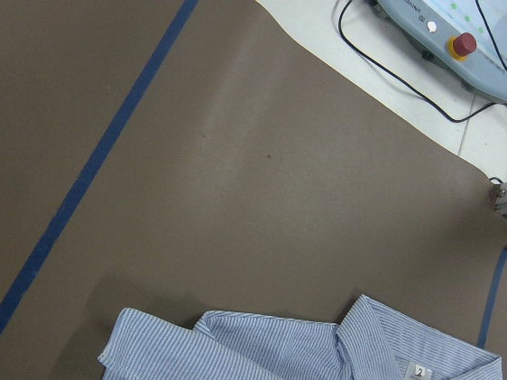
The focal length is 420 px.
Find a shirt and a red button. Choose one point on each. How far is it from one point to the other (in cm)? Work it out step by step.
Shirt: at (245, 372), depth ≈ 28.6 cm
Red button: at (465, 42), depth ≈ 55.4 cm
Difference in the image plane ≈ 45.8 cm
Depth difference = 55.4 - 28.6 = 26.8 cm
Total distance = √(difference in the image plane² + depth difference²) = √(45.8² + 26.8²) = 53.1 cm
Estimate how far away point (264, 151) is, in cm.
35.8
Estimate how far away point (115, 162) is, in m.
0.312
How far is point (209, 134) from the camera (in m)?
0.343
